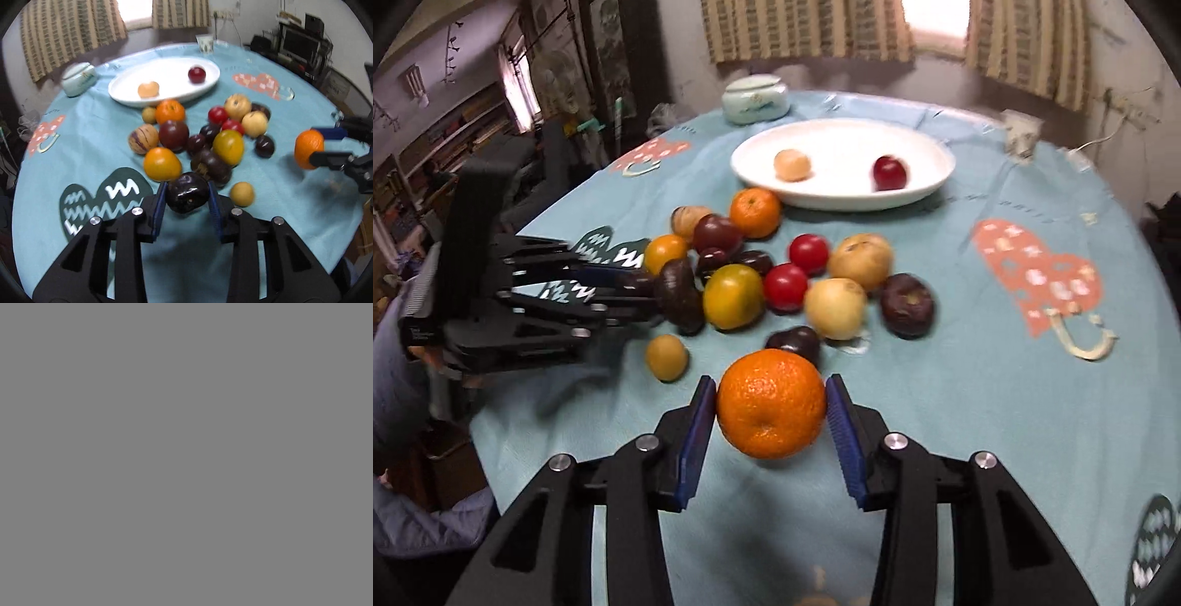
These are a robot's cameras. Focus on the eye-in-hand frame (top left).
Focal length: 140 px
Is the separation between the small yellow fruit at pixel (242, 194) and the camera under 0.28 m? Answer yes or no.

yes

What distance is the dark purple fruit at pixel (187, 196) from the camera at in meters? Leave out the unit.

0.104

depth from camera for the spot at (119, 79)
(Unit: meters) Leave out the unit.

0.306

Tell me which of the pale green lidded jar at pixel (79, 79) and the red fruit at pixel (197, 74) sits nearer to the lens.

red fruit

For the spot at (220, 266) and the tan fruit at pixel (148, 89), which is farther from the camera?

tan fruit at pixel (148, 89)

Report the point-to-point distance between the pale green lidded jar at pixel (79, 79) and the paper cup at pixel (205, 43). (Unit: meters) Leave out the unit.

0.471

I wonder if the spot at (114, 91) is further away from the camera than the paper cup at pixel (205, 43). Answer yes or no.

no

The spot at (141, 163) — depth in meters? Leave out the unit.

0.173

